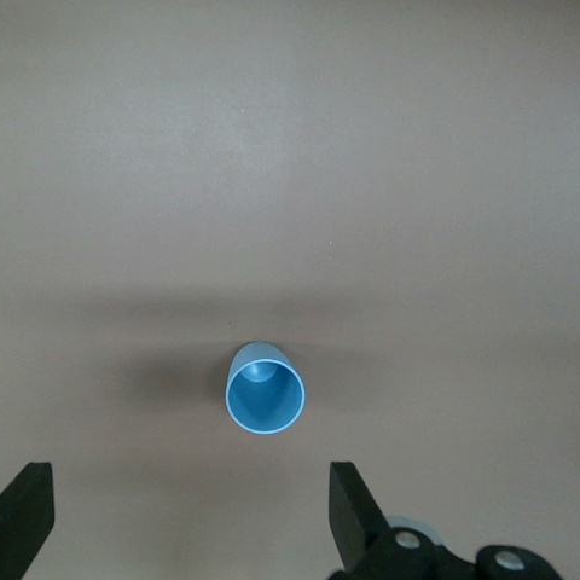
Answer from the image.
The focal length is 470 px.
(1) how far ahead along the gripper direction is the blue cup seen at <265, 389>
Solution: 38.5 centimeters
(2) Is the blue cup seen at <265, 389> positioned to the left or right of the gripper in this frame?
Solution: right
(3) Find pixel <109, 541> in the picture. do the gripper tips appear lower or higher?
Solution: higher
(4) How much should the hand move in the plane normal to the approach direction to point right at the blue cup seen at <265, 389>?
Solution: 6.0 centimeters right, then 8.4 centimeters down
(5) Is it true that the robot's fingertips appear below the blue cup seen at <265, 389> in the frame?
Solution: yes
